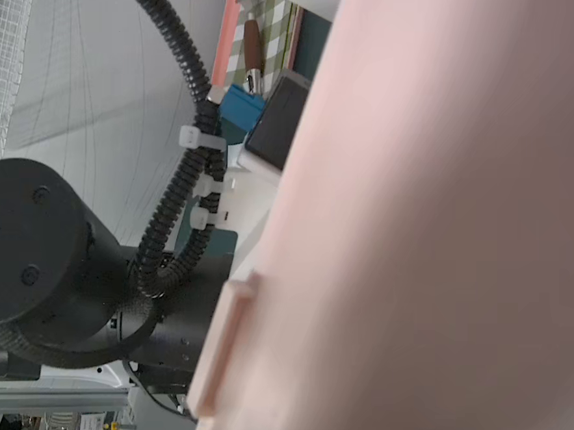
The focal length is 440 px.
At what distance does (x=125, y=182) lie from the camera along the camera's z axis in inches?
29.26

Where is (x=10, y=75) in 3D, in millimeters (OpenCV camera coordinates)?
(-396, -189, 564)

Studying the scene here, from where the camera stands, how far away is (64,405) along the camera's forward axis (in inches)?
27.94

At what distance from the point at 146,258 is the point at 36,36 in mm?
608

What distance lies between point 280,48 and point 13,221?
526 mm

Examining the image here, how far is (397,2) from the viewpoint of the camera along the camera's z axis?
0.08 meters

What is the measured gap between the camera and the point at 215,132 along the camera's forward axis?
0.564 ft

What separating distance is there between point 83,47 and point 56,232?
2.051ft

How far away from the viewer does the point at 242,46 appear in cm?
66.3

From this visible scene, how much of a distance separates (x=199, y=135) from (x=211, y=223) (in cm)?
3.9

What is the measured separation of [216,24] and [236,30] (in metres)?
0.10

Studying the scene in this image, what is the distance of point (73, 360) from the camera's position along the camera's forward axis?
176 mm

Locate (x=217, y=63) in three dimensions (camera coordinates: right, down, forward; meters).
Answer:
(-0.123, -0.240, 0.740)

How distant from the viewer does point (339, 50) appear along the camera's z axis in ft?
0.30

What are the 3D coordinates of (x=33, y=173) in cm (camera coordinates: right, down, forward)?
(-8.9, -1.4, 13.9)

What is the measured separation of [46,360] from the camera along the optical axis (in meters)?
0.16

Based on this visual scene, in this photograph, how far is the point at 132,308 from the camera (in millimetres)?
185
